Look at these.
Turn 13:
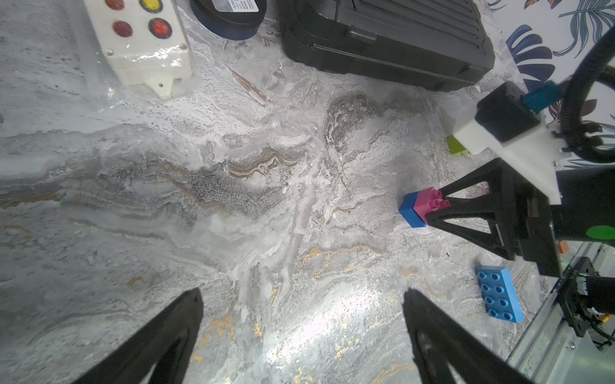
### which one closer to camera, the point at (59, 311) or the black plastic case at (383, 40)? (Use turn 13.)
point at (59, 311)

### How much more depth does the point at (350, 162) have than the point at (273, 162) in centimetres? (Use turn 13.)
4.2

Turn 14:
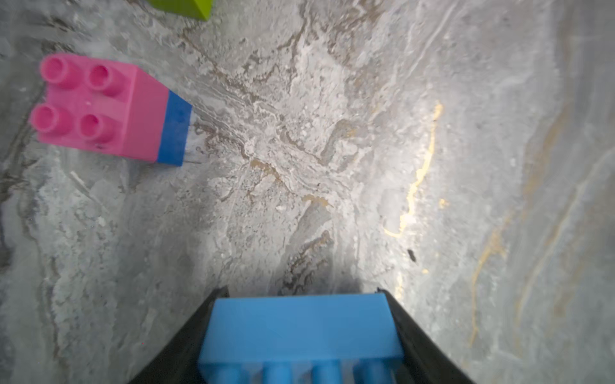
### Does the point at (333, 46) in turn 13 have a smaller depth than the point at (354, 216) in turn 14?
no

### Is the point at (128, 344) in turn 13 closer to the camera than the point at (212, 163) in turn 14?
yes

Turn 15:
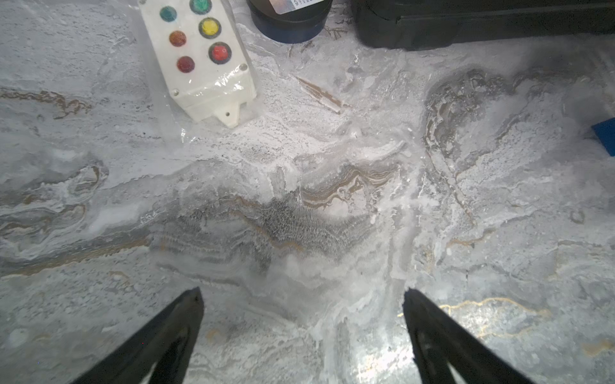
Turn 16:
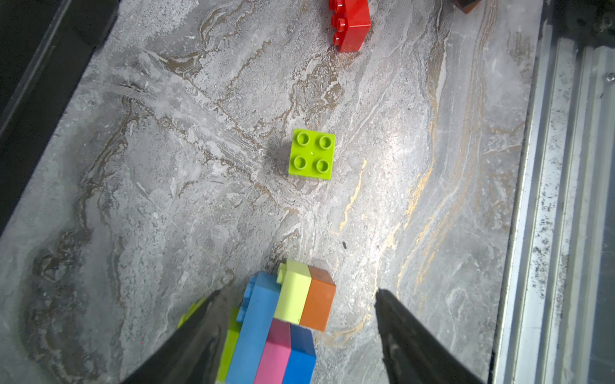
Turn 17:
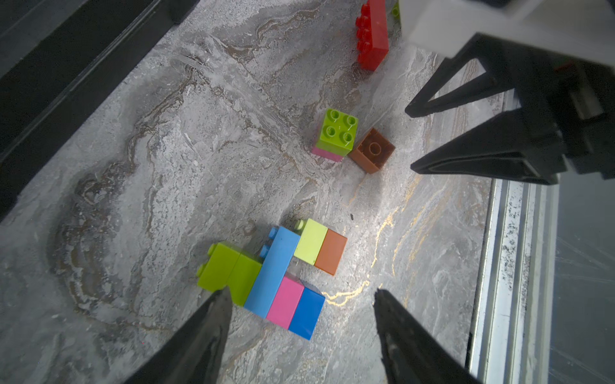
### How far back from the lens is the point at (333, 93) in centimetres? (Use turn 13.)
28.2

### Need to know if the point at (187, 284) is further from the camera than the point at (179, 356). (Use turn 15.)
yes

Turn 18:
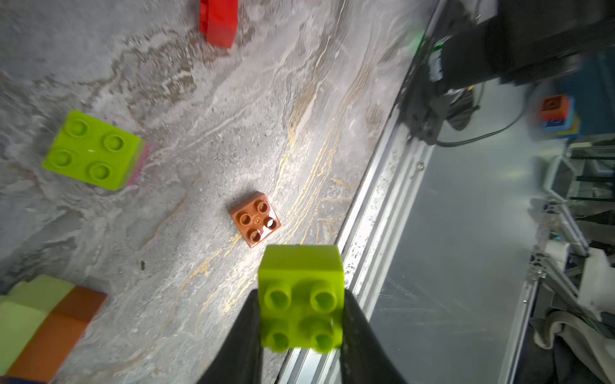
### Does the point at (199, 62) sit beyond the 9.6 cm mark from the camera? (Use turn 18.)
yes

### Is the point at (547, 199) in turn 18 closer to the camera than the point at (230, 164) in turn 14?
no

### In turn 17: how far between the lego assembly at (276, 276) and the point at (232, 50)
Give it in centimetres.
21.9

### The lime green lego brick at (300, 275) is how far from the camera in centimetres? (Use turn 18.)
7.4

